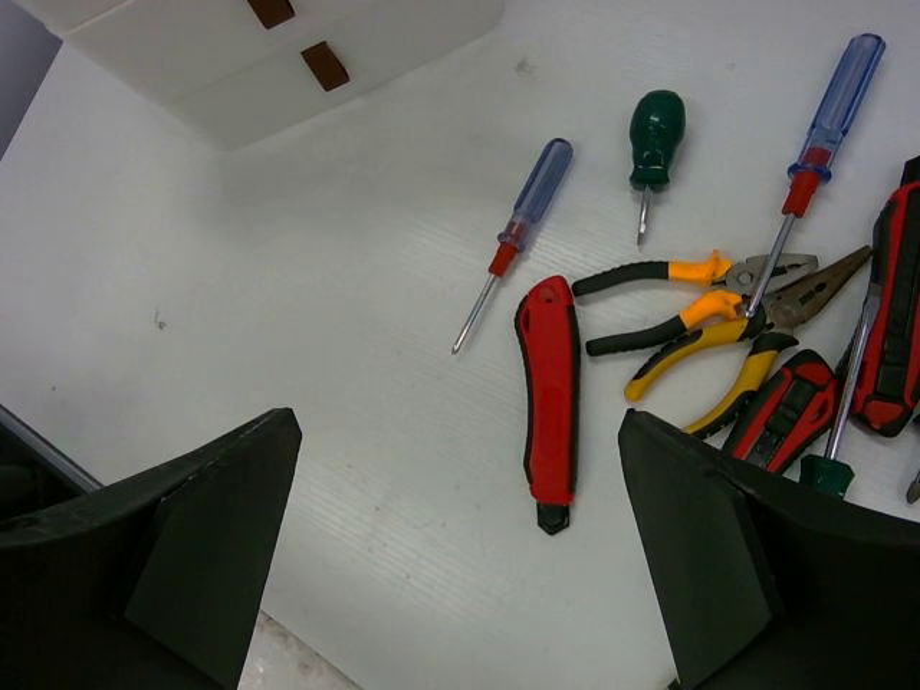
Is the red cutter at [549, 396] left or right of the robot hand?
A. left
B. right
B. right
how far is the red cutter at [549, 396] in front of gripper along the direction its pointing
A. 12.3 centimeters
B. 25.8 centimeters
A. 12.3 centimeters
